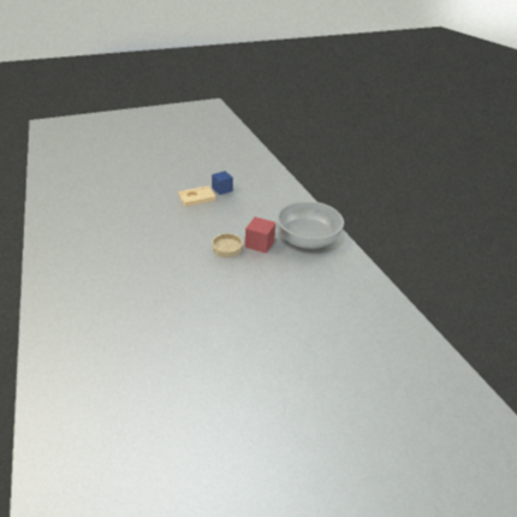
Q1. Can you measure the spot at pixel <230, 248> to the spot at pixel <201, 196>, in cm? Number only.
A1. 19.2

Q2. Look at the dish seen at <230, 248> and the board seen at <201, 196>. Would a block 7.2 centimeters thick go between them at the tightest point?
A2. yes

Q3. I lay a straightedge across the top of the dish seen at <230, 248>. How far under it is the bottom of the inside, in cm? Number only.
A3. 1.2

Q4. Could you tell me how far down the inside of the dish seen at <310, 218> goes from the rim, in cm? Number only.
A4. 3.3

